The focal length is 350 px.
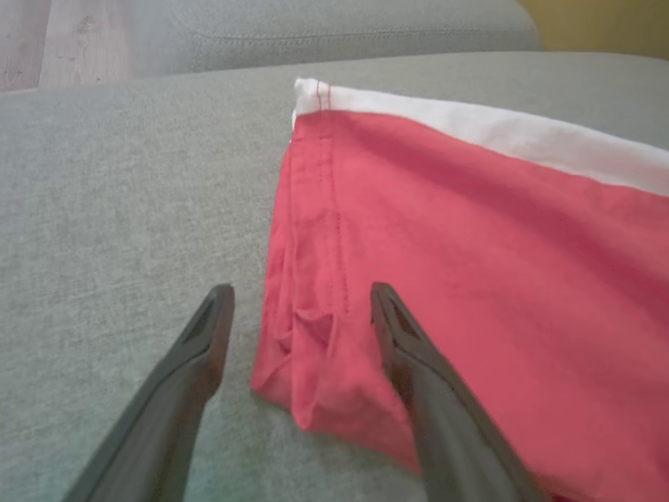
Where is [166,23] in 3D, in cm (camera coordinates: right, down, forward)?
(-19.0, -25.9, 38.2)

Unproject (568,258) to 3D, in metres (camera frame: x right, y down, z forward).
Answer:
(0.089, 0.003, 0.140)

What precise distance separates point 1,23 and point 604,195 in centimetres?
154.8

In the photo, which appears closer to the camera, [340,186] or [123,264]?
[123,264]

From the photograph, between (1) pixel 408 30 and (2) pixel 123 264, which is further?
(1) pixel 408 30

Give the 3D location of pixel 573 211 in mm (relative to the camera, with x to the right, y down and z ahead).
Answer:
(91, -15, 140)

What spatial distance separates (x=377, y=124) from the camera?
157 mm

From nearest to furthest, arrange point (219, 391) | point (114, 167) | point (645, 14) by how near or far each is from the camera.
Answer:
point (219, 391) → point (114, 167) → point (645, 14)

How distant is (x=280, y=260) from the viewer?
12.4cm

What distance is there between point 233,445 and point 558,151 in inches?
6.91

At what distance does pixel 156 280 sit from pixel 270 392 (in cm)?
5.5

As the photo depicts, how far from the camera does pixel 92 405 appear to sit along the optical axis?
8.7cm

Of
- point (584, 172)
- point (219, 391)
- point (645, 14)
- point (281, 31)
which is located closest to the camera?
point (219, 391)

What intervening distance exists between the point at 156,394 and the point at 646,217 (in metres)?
0.196

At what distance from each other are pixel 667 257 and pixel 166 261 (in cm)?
18.9

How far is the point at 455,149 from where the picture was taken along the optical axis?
6.01 inches

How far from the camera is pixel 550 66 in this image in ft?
1.027

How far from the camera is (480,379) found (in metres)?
0.108

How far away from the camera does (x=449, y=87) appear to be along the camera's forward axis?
24.6cm

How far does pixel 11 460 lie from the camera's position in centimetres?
7.6

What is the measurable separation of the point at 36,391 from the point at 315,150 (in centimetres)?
13.4

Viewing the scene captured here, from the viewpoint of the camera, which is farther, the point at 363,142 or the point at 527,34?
the point at 527,34

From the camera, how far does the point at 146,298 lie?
0.109 metres
